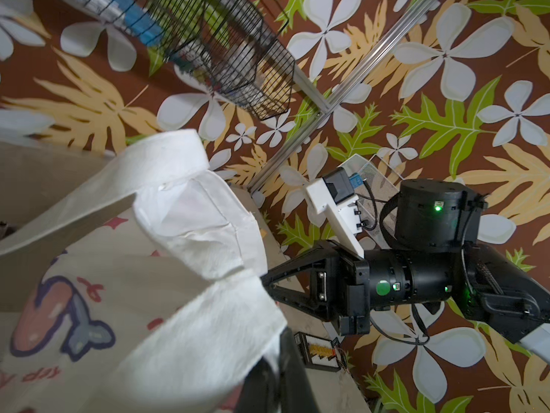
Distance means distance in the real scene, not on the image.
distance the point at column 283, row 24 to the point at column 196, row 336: 24 inches
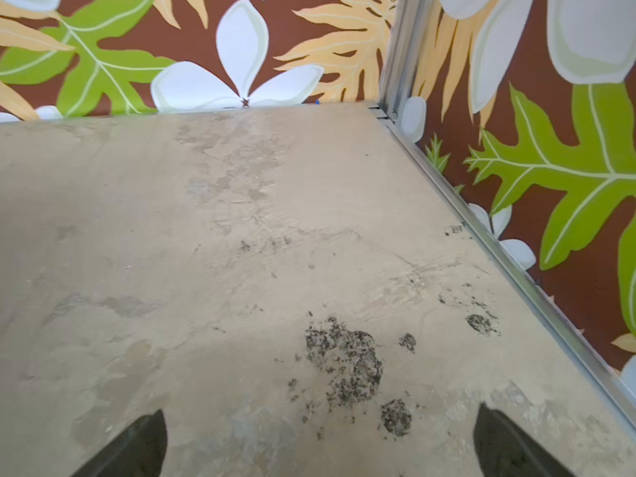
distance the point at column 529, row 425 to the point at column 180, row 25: 19 inches
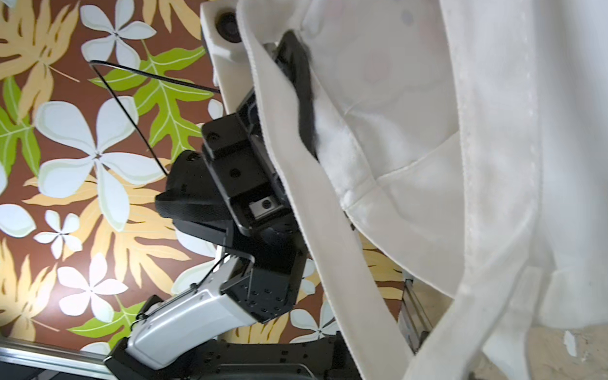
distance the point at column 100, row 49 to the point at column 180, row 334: 24 inches
